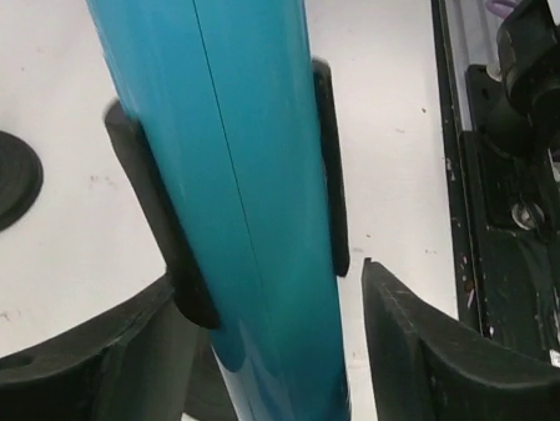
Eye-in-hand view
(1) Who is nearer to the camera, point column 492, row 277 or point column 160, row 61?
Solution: Point column 160, row 61.
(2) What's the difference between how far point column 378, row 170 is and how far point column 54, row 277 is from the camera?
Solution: 6.1 cm.
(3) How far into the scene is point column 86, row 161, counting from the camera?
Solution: 45.9 cm.
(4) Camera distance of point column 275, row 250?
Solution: 9.4 cm.
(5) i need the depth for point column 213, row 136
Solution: 8.0 cm.
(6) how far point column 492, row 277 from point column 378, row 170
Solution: 14.1 cm.
